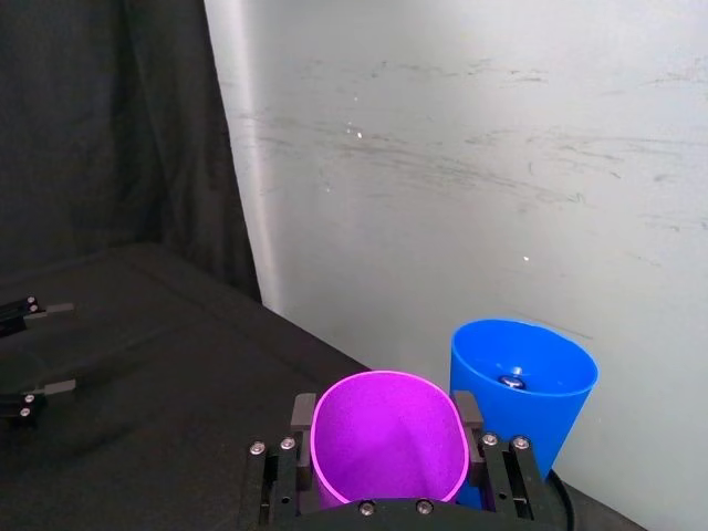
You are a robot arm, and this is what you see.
What's the z-distance of pixel (491, 264) from the camera? Measure in inches. A rough figure will do. 26in
Between pixel (37, 502) and pixel (491, 264), how far is it? Measure in inches. A rough figure will do. 23in
Range to pixel (254, 364)? Measure in inches. A rough figure will do. 19in
is pixel (89, 91) further away than 71in from cam no
